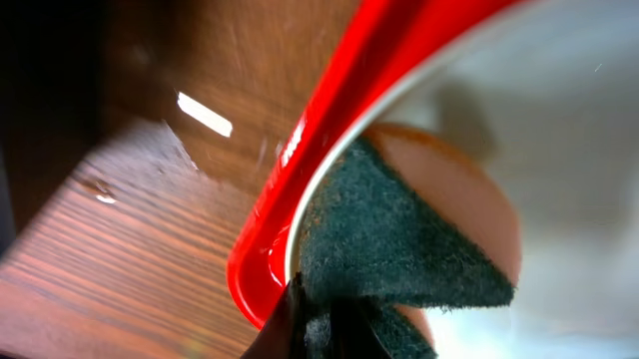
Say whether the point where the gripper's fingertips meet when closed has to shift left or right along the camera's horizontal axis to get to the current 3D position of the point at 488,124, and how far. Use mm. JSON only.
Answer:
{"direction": "right", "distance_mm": 46}

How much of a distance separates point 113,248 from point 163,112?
82mm

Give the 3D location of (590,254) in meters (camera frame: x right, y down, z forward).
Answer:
(0.088, 0.024, 0.104)

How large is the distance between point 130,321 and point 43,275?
0.050 m

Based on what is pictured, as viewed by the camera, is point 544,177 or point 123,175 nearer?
point 544,177

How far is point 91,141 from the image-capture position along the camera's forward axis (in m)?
0.104

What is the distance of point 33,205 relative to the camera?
81 millimetres

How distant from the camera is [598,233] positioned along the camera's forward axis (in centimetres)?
10.0

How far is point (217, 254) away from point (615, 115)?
0.140 m

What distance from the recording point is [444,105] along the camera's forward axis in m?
0.084

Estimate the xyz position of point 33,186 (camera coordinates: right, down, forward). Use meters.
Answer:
(-0.070, 0.002, 0.078)

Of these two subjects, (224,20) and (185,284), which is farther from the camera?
(185,284)

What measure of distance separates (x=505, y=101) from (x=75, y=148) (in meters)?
0.120

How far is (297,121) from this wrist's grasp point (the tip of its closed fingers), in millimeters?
52

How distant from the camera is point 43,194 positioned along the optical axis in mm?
84

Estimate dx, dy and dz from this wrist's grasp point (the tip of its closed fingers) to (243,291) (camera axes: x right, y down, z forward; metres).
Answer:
(-0.028, 0.008, 0.027)

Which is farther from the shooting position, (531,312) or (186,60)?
(531,312)

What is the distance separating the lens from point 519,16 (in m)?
0.070

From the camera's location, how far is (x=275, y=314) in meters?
0.071

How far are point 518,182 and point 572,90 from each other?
0.093 feet

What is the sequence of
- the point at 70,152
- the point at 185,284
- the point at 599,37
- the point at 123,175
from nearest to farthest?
1. the point at 599,37
2. the point at 70,152
3. the point at 123,175
4. the point at 185,284

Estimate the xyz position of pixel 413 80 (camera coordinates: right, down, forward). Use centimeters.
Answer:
(2.3, -2.5, 8.1)

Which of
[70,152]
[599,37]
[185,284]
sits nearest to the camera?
[599,37]

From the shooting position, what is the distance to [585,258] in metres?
0.106

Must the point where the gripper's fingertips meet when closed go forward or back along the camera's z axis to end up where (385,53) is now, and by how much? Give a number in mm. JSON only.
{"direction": "back", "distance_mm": 19}

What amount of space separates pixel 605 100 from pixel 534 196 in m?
0.031

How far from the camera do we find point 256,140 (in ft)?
0.336
